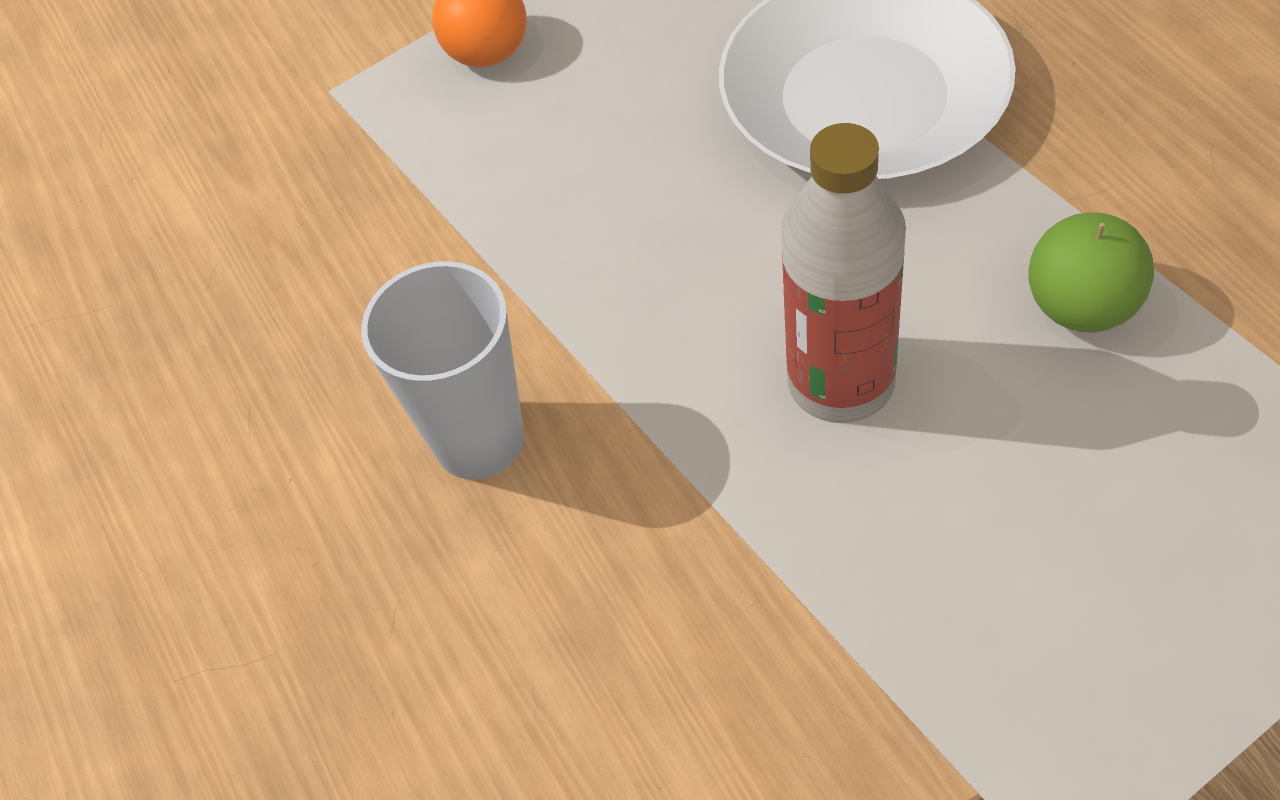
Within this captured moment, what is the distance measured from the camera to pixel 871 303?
70.1 centimetres

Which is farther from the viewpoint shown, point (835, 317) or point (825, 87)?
point (825, 87)

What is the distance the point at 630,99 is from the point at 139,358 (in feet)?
1.107

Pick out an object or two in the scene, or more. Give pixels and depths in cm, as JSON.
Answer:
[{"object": "plate", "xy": [868, 77], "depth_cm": 91.5}, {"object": "bottle", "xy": [842, 280], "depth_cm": 68.3}]

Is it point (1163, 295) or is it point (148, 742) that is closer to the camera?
point (148, 742)

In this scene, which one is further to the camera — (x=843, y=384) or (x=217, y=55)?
(x=217, y=55)

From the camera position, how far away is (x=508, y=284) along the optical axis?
2.825ft

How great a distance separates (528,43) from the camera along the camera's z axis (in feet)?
3.180

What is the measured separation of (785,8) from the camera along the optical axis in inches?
36.76

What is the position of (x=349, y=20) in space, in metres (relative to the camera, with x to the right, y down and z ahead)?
(-0.197, -0.257, 1.001)

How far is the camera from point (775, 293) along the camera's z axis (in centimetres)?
83.7

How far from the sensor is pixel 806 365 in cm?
75.3

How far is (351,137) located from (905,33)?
0.356 meters

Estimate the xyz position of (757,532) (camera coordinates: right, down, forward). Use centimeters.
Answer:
(6.0, 6.8, 75.5)

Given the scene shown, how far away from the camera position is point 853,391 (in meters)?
0.760

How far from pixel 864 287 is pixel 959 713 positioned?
204mm

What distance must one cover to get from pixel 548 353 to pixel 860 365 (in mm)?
185

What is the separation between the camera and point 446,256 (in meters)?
0.878
